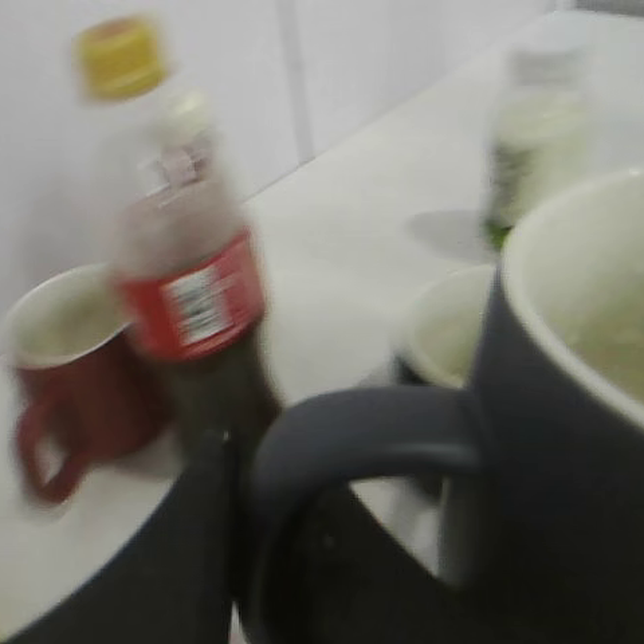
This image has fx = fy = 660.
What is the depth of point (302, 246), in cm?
49.6
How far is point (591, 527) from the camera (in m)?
0.070
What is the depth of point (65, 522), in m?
0.355
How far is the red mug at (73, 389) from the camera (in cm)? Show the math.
True span ≈ 10.5 cm
Edge pixels: (30, 292), (104, 460)
Apparent span = √((104 − 30)² + (460 − 292)²) = 184 px
Depth = focal length × true span ÷ apparent span = 660 × 10.5 ÷ 184 = 37.7 cm
